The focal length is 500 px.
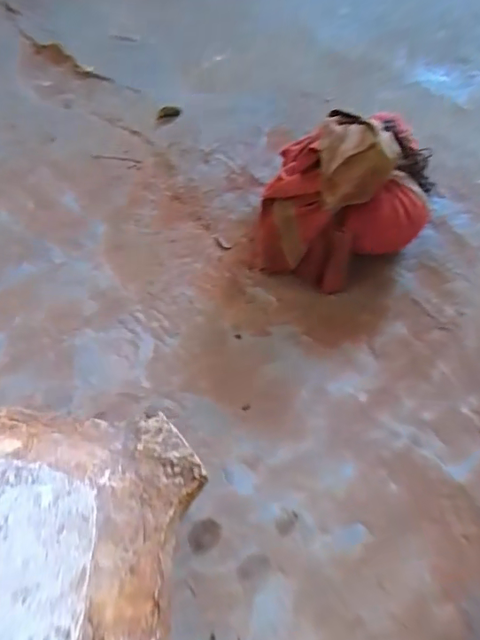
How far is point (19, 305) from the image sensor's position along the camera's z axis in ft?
1.66

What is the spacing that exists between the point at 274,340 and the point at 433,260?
193 millimetres

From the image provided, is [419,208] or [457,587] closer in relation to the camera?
[457,587]

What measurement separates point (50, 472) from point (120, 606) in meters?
0.09

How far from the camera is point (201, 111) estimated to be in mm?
710

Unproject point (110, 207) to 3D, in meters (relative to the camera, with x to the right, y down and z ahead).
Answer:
(-0.155, -0.134, 0.593)

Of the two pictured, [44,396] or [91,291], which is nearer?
[44,396]

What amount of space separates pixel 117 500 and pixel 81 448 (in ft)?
0.14

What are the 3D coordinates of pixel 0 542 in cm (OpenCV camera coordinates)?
(-13.4, 12.4, 27.7)

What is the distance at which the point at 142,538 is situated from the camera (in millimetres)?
297

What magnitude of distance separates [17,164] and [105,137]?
118 mm

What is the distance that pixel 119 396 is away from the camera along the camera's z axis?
0.45 metres

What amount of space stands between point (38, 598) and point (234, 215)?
425 mm

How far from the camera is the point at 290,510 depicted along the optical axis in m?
0.39

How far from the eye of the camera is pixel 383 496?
39.3 centimetres

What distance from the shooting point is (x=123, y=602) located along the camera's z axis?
275 mm

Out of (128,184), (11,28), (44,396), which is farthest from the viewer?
(11,28)

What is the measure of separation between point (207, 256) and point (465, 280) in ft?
0.88

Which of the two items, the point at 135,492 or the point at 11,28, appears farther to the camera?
the point at 11,28

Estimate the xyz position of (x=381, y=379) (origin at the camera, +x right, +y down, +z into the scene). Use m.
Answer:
(0.128, 0.054, 0.451)

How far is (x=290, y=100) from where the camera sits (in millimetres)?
706

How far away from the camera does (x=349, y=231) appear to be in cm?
48.3

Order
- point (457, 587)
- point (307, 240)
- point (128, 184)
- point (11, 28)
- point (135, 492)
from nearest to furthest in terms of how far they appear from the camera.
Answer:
point (135, 492), point (457, 587), point (307, 240), point (128, 184), point (11, 28)
